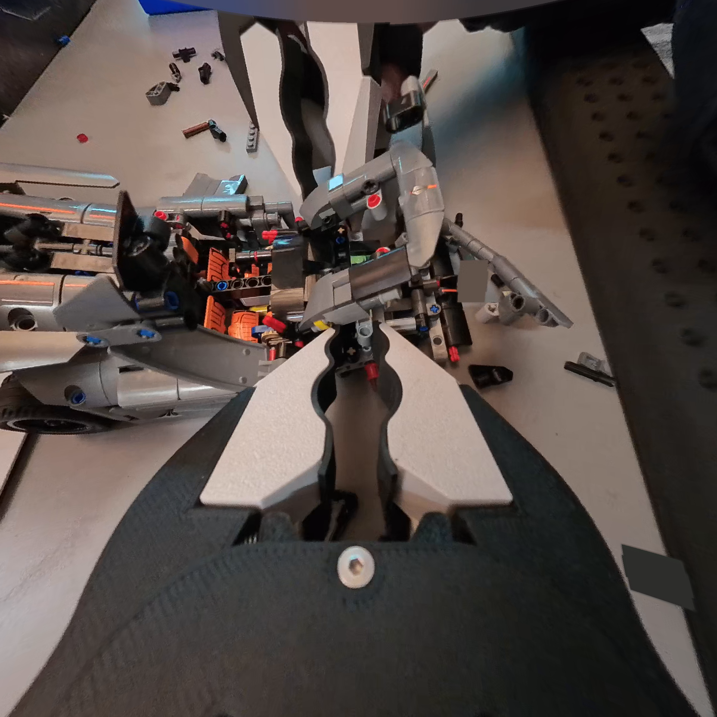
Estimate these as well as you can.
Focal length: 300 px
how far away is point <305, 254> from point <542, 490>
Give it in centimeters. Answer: 13.5
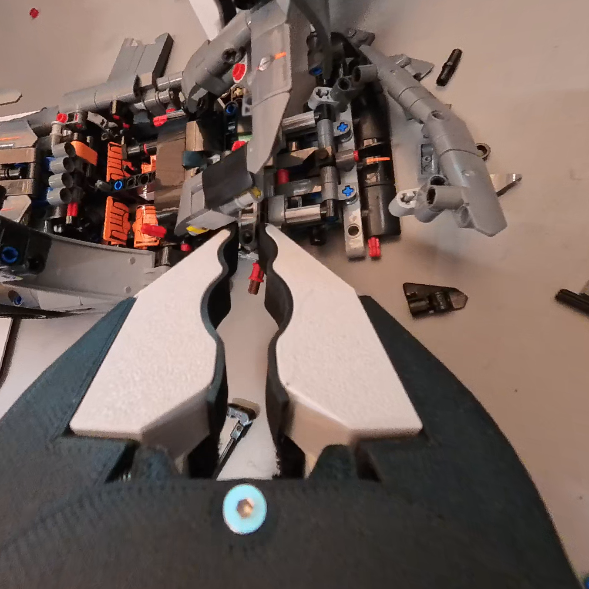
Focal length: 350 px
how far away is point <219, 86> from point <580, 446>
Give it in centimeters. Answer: 18.7
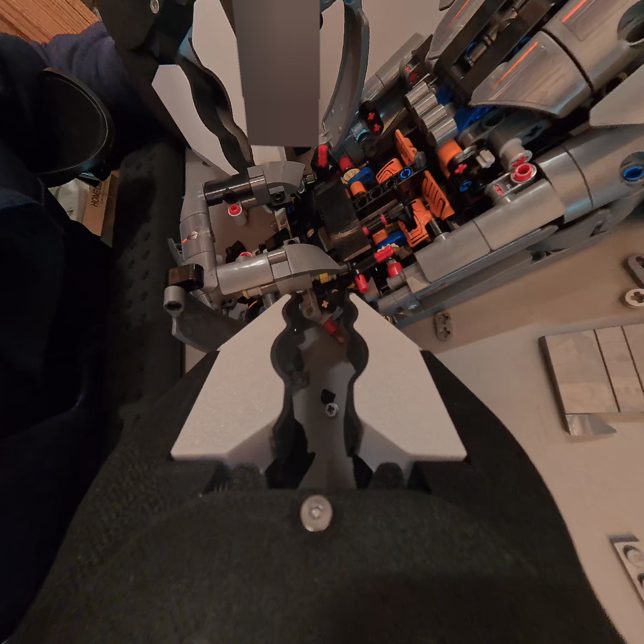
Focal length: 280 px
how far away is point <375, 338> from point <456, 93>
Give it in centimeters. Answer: 9.7
